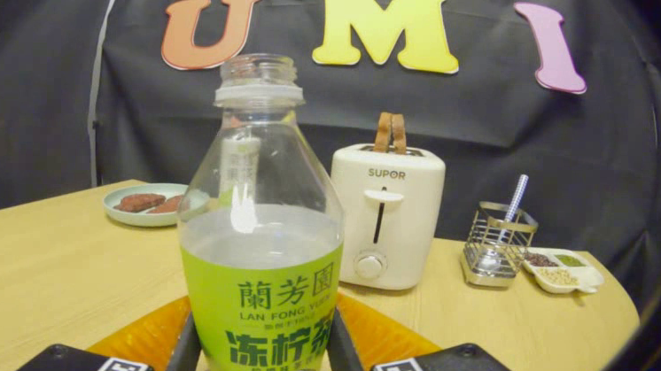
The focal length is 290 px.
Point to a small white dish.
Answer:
(563, 272)

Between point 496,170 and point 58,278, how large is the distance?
0.774 meters

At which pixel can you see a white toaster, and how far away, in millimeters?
(387, 218), 298 millimeters

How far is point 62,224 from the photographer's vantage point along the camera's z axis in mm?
359

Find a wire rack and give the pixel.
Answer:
(498, 248)

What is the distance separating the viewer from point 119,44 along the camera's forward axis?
628 mm

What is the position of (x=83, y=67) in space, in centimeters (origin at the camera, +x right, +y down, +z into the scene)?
(-79.5, -47.1, 60.2)

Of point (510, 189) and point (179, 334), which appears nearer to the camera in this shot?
point (179, 334)

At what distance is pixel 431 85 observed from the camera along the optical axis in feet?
1.756

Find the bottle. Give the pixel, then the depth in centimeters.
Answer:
(260, 248), 8.6 centimeters

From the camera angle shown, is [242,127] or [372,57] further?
[372,57]

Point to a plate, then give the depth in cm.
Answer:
[146,221], 40.3 cm

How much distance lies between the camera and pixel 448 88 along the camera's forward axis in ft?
1.732

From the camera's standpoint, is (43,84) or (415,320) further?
(43,84)

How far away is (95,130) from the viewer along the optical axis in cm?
70.5

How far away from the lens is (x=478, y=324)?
23.6 cm

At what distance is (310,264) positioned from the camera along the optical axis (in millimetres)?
92

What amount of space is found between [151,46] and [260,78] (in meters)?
0.832

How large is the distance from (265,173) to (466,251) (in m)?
0.381

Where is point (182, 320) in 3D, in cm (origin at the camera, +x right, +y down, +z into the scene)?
(-6.1, 7.0, 10.0)

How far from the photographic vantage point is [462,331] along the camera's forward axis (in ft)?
0.749

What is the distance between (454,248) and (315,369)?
38.2 cm
